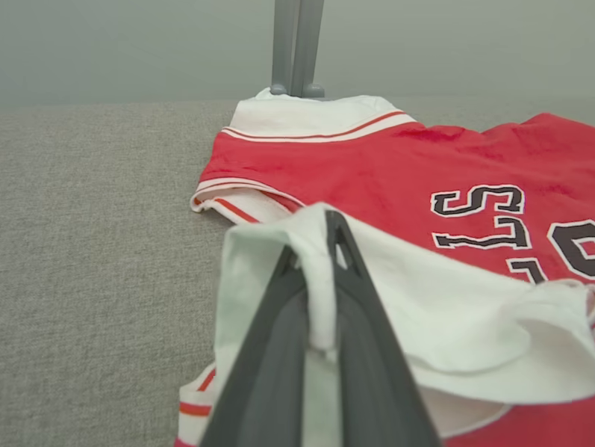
Q1. What depth would a depth sensor at the camera report for the grey post at (296,21) in mm?
A1. About 562 millimetres

Q2. Quick one: depth of the pale wall at (54,12) in mm?
A2. About 478 millimetres

Q3. How do pixel (226,116) and pixel (195,251) compare, which is closer to the camera?
A3. Pixel (195,251)

